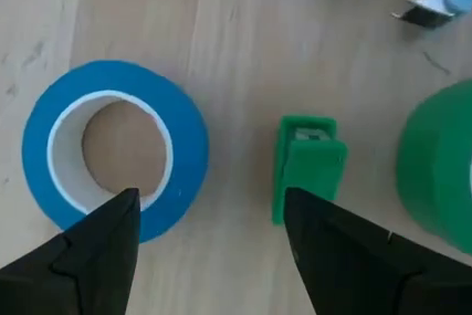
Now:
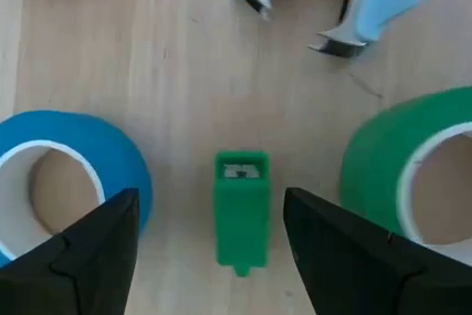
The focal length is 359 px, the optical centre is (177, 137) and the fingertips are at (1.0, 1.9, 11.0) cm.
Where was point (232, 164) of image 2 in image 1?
[302, 128]
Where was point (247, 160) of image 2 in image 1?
[314, 125]
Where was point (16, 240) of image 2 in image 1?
[77, 189]
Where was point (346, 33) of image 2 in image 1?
[436, 2]
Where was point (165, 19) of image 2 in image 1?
out of view
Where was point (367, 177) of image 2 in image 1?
[438, 146]
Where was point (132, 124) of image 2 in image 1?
[193, 82]
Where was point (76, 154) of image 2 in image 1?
[146, 106]
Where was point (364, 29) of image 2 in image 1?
out of view
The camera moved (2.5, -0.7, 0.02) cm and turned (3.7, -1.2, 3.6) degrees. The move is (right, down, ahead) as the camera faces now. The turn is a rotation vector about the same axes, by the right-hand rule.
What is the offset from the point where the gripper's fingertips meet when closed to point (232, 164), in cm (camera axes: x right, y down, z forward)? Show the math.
Match in image 1: (302, 128)
Lens distortion: small
Corrected for the turn = (302, 128) rotated by (-3.7, 1.2, -3.6) degrees = (310, 143)
Parallax in x = 310 − 232 = 78 px
Pixels from centre = 310 − 177 = 133 px
Depth = (focal length × move right − pixels from centre × move ahead) / parallax = (359 × 2.5 − 133 × 0.02) / 78 = (897.5 − 2.66) / 78 = 894.84 / 78 = 11.5 cm
Right of the camera = (x − centre x) × depth / focal length = (232 − 177) × 11.5 / 359 = 1.8 cm
Down from the camera = (y − centre y) × depth / focal length = (164 − 137) × 11.5 / 359 = 0.9 cm
From the fingertips = (right, down, depth) − fingertips = (1.8, 0.9, 11.5) − (1.0, 1.9, 11.0) = (0.8, -1.0, 0.5) cm
Would closing now pinch that exact spot? maybe
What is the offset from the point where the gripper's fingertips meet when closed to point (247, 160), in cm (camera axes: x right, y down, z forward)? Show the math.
Match in image 1: (314, 125)
Lens distortion: small
Corrected for the turn = (314, 125) rotated by (-3.7, 1.2, -3.6) degrees = (322, 139)
Parallax in x = 322 − 247 = 75 px
Pixels from centre = 322 − 177 = 145 px
Depth = (focal length × move right − pixels from centre × move ahead) / parallax = (359 × 2.5 − 145 × 0.02) / 75 = (897.5 − 2.9) / 75 = 894.6 / 75 = 11.9 cm
Right of the camera = (x − centre x) × depth / focal length = (247 − 177) × 11.9 / 359 = 2.3 cm
Down from the camera = (y − centre y) × depth / focal length = (160 − 137) × 11.9 / 359 = 0.8 cm
From the fingertips = (right, down, depth) − fingertips = (2.3, 0.8, 11.9) − (1.0, 1.9, 11.0) = (1.3, -1.1, 0.9) cm
Would closing now pinch that exact spot? maybe
